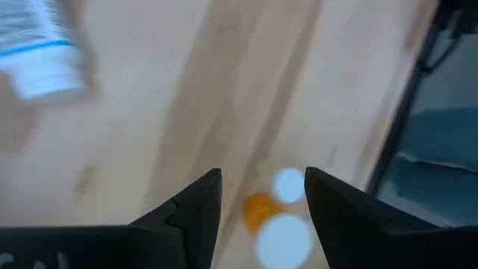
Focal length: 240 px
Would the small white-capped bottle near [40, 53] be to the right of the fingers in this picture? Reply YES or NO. NO
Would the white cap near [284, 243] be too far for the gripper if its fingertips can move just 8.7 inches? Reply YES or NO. NO
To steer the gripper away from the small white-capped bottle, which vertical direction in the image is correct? down
